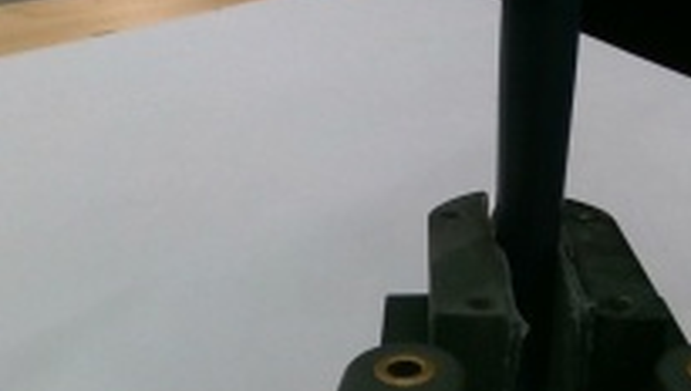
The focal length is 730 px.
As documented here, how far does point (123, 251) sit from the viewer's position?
0.26 m

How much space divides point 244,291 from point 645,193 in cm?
20.0

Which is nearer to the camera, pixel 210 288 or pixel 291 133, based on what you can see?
pixel 210 288

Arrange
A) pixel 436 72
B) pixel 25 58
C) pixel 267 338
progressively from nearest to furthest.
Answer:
pixel 267 338 < pixel 25 58 < pixel 436 72

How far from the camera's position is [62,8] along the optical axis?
48.0cm

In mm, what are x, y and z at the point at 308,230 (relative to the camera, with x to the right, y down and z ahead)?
(-13, 14, 285)

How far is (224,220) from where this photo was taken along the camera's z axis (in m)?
0.28

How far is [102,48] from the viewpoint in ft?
1.29

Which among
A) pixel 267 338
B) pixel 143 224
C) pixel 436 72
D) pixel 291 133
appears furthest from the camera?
pixel 436 72

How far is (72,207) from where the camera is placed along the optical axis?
28.2 cm

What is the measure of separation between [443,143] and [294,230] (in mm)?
103

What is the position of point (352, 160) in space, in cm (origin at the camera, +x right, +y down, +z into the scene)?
(0.4, -1.5, 33.3)

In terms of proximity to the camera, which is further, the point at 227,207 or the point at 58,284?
the point at 227,207

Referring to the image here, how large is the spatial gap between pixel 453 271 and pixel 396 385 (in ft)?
0.07

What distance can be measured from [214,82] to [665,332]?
1.067 feet

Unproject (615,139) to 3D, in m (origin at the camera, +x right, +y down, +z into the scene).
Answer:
(0.144, -0.030, 0.380)

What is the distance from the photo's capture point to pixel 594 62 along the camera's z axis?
46.0cm

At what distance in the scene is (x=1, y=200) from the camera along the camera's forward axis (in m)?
0.28

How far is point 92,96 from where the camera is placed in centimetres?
35.2

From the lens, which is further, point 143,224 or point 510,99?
point 143,224

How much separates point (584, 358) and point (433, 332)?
17 millimetres

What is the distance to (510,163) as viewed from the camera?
0.284 ft

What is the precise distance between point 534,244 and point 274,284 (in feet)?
0.58
